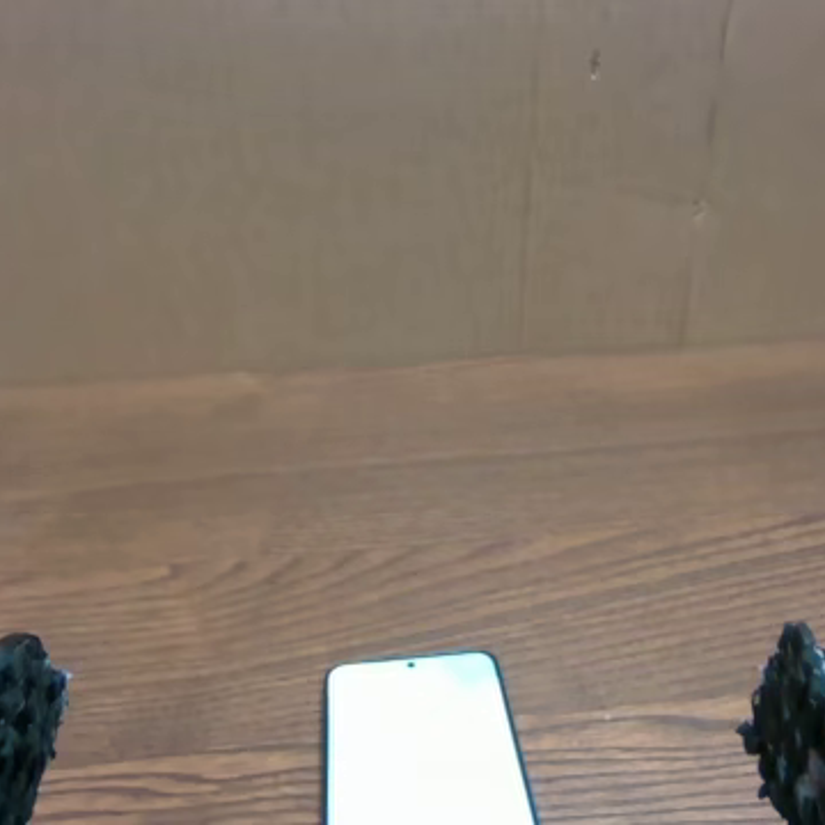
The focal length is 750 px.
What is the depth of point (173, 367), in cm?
62.2
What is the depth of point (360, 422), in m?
0.54
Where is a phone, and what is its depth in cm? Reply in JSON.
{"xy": [425, 759], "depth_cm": 28.4}
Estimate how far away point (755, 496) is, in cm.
44.9
